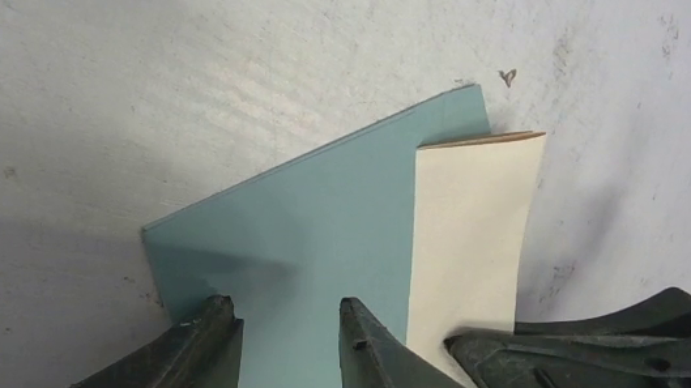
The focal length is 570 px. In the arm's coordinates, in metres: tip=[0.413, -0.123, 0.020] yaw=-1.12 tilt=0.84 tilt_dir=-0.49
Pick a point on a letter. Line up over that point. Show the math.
Letter: pixel (474, 231)
Going straight down, the gripper lands at: (253, 290)
Error right in the image ~ 0.096 m
Error up in the image ~ -0.006 m (as if seen from straight overhead; perspective puts the point's pixel above the landing spot)
Image right, in the arm's axes = (cos(yaw), sin(yaw)) = (cos(-1.12), sin(-1.12)) = (0.436, -0.900)
Image up, in the arm's axes = (-sin(yaw), cos(yaw)) = (0.900, 0.436)
Move = error right * image right + error up * image up = 0.096 * (0.436, -0.900) + (-0.006) * (0.900, 0.436) = (0.036, -0.089) m
Goal = tip + move = (0.413, -0.123) + (0.036, -0.089) = (0.449, -0.212) m
Distance to move = sqrt(0.036**2 + (-0.089)**2) = 0.096 m
Already lined up (within 0.02 m)? 0.096 >= 0.02, so no
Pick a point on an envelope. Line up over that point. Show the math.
Envelope: pixel (307, 231)
Going straight down, the gripper lands at: (253, 290)
Error right in the image ~ 0.020 m
Error up in the image ~ 0.012 m
Image right, in the arm's axes = (cos(yaw), sin(yaw)) = (cos(-1.12), sin(-1.12)) = (0.436, -0.900)
Image up, in the arm's axes = (-sin(yaw), cos(yaw)) = (0.900, 0.436)
Move = error right * image right + error up * image up = 0.020 * (0.436, -0.900) + 0.012 * (0.900, 0.436) = (0.020, -0.013) m
Goal = tip + move = (0.413, -0.123) + (0.020, -0.013) = (0.433, -0.136) m
Distance to move = sqrt(0.020**2 + (-0.013)**2) = 0.024 m
Already lined up (within 0.02 m)? 0.024 >= 0.02, so no
